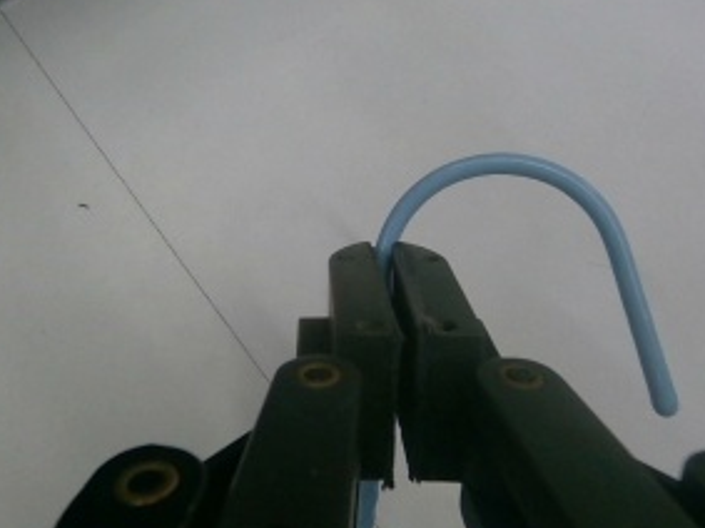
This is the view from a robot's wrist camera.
Q: What is the distance between the surface at x=18, y=300 and the surface at x=417, y=217, measured point to point, in mm? Number only.
A: 128
Q: What is the distance between the surface at x=646, y=38 and the surface at x=696, y=168, measured point to point, in mm? Number only.
A: 55
Q: What is the distance between the surface at x=681, y=521 and the surface at x=113, y=434, measured point to point, in mm? Number only.
A: 145
Q: Along the viewing direction, how far away is the surface at x=681, y=521, in mm? Number only.
A: 50
Q: 80 mm: is the surface at x=18, y=300 farther than that from the camera? Return a boolean.
A: True
